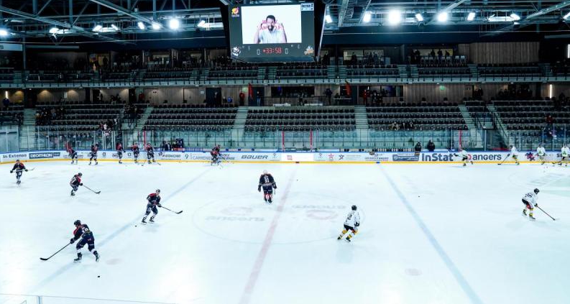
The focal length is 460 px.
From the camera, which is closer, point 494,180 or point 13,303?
point 13,303

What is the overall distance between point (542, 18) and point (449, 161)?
1040 centimetres

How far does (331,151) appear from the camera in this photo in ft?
91.6

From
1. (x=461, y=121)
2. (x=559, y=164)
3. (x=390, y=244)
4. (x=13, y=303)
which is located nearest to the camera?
(x=13, y=303)

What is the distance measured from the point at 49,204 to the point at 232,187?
22.4 feet

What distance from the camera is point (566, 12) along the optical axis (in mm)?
28144

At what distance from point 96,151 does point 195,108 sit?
1071cm

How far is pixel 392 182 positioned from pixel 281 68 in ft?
70.0

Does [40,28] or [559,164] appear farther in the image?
[40,28]

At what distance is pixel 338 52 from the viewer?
40857 millimetres

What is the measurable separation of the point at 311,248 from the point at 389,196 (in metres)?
7.01

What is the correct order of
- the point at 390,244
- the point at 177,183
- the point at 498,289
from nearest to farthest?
the point at 498,289 → the point at 390,244 → the point at 177,183

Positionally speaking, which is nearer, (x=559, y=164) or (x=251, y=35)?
(x=251, y=35)

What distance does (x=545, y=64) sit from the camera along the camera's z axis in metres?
37.3

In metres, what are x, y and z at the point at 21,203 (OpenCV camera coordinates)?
(-9.42, 1.82, 16.32)

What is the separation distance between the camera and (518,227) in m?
12.6

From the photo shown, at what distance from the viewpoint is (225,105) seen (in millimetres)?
37873

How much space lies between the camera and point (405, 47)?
3995cm

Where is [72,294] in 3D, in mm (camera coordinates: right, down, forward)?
(-3912, 2617, 8406)

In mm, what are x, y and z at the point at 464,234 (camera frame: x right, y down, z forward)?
(4734, 2177, 12031)

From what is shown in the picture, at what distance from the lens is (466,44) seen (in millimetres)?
39691

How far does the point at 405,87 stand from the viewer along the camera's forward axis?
40.0 meters

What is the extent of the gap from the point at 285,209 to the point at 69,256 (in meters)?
6.80
